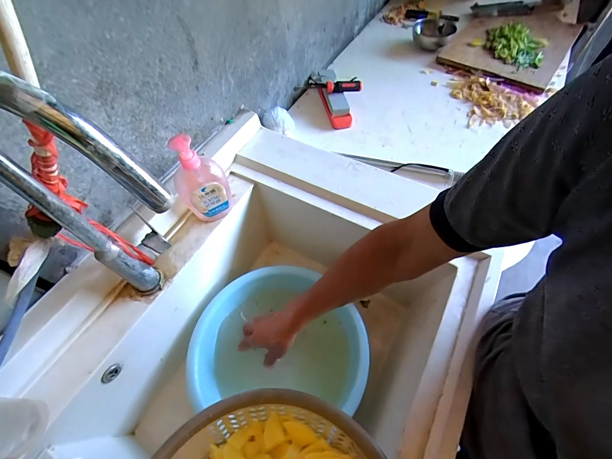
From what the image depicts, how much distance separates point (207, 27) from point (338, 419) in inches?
26.01

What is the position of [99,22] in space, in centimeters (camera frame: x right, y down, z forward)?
(-27.4, -27.6, 38.8)

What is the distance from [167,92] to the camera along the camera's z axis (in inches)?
20.33

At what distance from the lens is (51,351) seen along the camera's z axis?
0.459 metres

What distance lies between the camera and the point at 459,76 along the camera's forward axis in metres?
0.903

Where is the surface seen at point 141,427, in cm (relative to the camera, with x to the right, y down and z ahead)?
(-33.4, 40.1, 59.0)

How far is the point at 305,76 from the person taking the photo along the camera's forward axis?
90.3cm

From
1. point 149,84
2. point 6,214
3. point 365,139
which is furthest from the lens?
point 365,139

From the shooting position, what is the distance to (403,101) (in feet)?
2.823

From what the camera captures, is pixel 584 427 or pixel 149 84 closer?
pixel 584 427

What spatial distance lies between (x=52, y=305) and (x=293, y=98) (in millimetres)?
758

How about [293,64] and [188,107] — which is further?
[293,64]

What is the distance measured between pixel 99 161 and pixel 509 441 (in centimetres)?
49.2

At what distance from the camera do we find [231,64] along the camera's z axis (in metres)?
0.623

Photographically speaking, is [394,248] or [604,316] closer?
[604,316]

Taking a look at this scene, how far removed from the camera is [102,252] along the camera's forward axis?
414 mm

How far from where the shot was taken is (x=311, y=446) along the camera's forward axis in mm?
353

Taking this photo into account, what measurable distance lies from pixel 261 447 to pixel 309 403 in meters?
0.084

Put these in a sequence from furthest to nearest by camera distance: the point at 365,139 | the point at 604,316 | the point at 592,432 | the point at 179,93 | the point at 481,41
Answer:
the point at 481,41, the point at 365,139, the point at 179,93, the point at 592,432, the point at 604,316

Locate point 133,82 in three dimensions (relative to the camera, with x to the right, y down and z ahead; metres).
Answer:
(-0.271, -0.232, 0.458)

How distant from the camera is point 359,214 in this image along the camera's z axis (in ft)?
1.885

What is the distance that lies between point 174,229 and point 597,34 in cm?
246.7

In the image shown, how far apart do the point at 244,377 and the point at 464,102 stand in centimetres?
93.7
